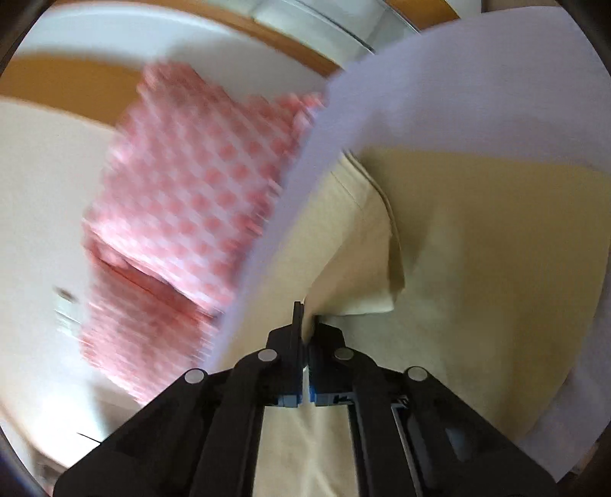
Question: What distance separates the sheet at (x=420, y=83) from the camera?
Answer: 16.7 cm

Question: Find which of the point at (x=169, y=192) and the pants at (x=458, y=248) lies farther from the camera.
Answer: the point at (x=169, y=192)

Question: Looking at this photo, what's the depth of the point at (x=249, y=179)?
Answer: 33.0 cm

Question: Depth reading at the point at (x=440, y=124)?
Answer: 14.0 cm

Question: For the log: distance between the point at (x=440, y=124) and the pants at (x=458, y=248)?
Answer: 10.2 cm

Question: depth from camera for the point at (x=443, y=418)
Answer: 4.6 cm

